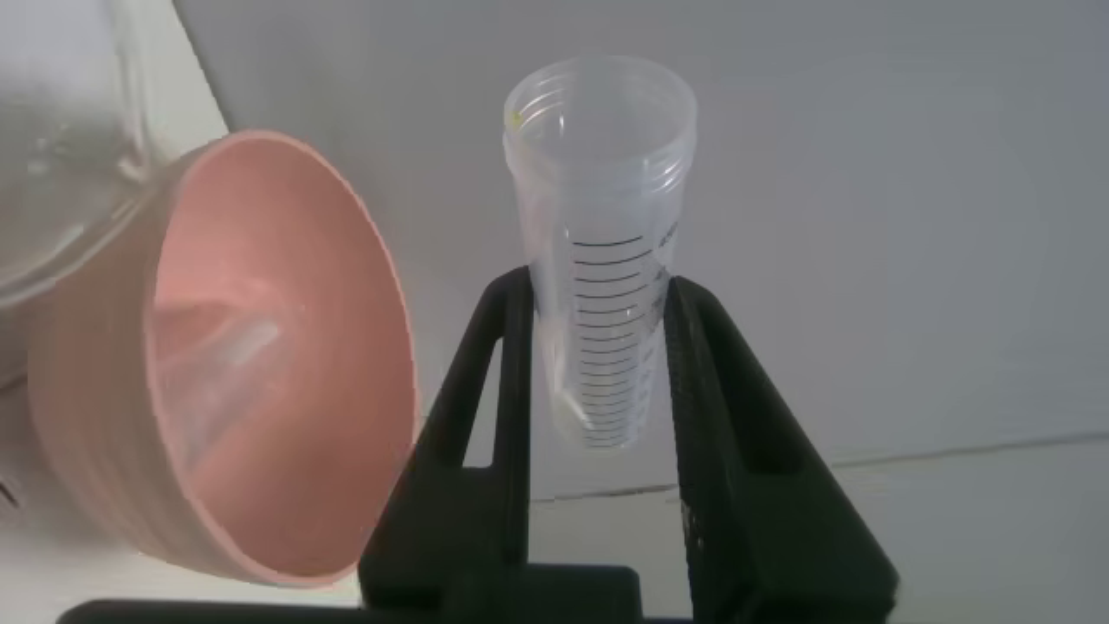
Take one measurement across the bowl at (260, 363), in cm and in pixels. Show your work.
Actual span ≈ 14.5 cm
Edges: (108, 528), (381, 242)
Span in pixels = √((381 − 108)² + (528 − 242)²) = 395 px
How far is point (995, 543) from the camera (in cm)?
38.2
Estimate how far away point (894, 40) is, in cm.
24.8
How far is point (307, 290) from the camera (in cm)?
24.8
